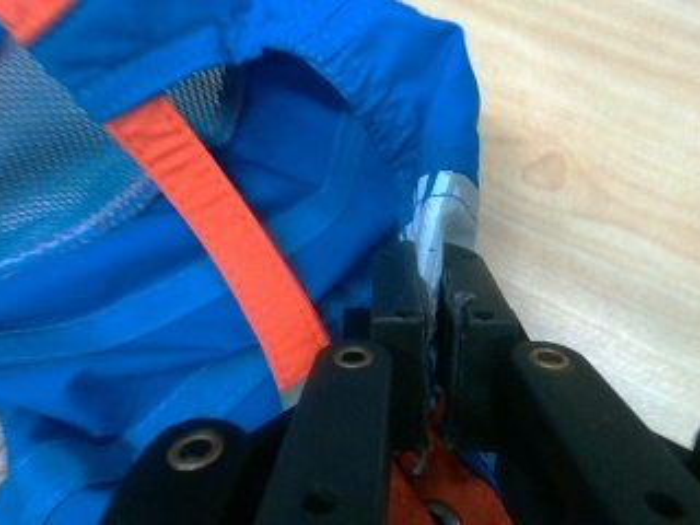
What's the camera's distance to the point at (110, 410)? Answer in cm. Approximately 9.3 cm.
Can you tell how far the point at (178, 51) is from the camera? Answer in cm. 9.8 cm.
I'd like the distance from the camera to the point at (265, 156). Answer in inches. Somewhere near 5.0 in.
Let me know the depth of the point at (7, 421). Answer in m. It's 0.093 m away.
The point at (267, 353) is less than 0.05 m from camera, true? no
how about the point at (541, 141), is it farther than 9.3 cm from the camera yes
